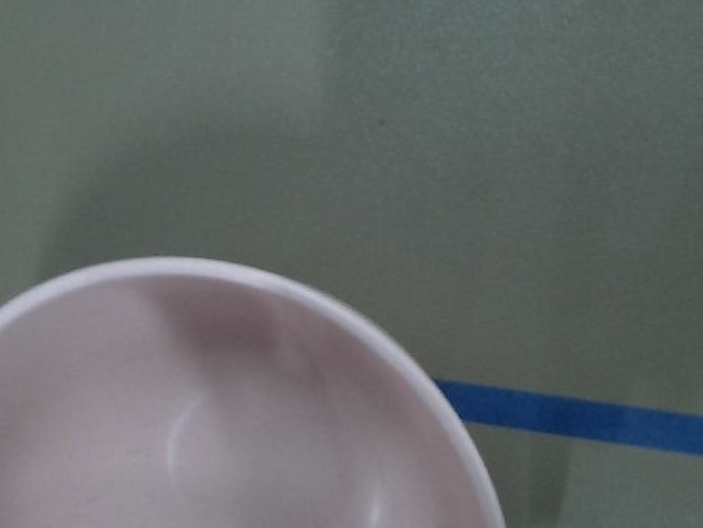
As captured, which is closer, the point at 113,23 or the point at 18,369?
the point at 18,369

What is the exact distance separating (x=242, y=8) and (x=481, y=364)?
0.108m

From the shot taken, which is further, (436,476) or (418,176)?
(418,176)

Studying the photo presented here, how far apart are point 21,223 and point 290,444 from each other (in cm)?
9.3

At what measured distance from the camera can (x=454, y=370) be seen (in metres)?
0.177

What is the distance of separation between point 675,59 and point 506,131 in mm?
43

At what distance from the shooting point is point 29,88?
0.185 metres

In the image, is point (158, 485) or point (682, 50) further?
point (158, 485)

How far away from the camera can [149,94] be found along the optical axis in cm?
18.0

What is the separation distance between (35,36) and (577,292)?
0.154 meters

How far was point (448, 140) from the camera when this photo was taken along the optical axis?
17.1 centimetres

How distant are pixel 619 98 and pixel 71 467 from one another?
159mm

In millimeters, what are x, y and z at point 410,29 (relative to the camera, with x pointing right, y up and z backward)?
(15, 58, -169)

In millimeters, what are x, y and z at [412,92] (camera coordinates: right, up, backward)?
(15, 43, -171)

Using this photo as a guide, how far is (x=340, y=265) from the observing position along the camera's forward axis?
0.178 meters

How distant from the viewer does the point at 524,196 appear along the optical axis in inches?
6.68

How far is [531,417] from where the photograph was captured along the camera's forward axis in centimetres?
17.5

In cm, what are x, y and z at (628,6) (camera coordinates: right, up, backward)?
(6.6, 6.1, -16.2)

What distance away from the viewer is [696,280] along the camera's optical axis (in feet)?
0.545

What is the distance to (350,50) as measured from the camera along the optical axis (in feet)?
0.564

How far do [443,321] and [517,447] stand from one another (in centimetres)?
3.8
